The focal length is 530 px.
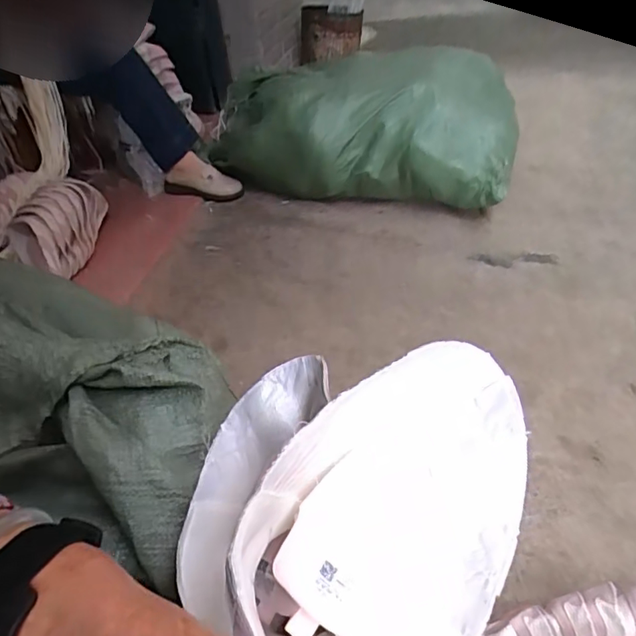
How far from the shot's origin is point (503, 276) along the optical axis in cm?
120.9

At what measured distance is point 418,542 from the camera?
0.353m

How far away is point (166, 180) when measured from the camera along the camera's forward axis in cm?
156.8

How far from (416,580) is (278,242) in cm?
112.9

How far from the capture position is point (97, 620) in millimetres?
188

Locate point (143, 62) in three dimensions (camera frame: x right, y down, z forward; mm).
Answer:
(-504, -738, 1536)

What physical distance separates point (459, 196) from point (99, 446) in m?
1.125

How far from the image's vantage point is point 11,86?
1.471 m

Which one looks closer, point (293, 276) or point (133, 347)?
point (133, 347)

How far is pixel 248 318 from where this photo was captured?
1201 millimetres

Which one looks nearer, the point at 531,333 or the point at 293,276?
the point at 531,333

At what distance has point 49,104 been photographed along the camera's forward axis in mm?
1529

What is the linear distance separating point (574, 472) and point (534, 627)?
35.0 centimetres

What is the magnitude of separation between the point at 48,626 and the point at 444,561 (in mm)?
244

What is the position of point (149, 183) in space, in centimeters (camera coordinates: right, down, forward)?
(-52.0, -41.7, 164.2)

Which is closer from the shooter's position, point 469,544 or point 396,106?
point 469,544

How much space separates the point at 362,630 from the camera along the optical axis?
320 mm

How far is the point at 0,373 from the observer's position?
0.607m

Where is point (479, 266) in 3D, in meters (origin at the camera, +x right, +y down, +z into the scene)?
(0.376, -0.121, 1.241)

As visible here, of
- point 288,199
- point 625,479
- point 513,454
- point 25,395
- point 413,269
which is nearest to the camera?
point 513,454

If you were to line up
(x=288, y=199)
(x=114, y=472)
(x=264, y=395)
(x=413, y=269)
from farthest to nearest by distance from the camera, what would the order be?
(x=288, y=199) → (x=413, y=269) → (x=114, y=472) → (x=264, y=395)

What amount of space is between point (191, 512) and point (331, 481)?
17.7cm

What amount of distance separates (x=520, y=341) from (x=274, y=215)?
0.755 meters
